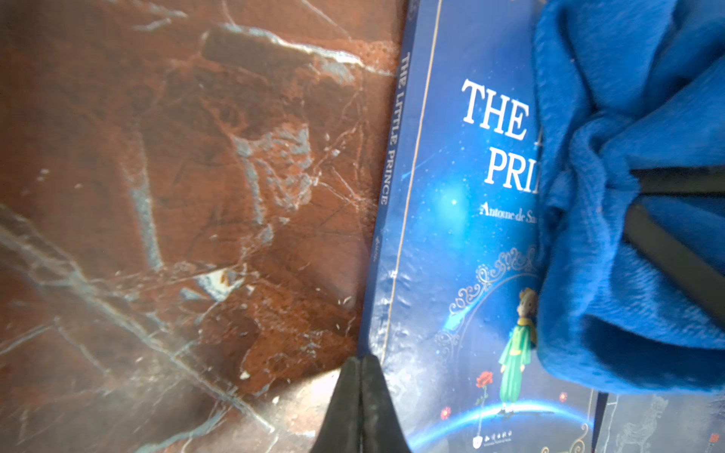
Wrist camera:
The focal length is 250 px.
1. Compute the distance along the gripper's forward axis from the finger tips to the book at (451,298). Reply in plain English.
The along-axis distance from the fingertips to the book at (451,298) works out to 2.3 cm.
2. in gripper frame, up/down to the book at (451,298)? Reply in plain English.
In the gripper frame, the vertical correction needed to align with the book at (451,298) is 1.1 cm up.
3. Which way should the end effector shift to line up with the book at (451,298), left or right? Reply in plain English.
To line up with the book at (451,298), the gripper must shift right.
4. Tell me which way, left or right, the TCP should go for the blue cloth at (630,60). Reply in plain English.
Measured against the claw, the blue cloth lies right.
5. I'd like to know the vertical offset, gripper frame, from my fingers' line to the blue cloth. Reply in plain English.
The up/down offset of the blue cloth from the tool axis, in the tool frame, is 9.7 cm up.
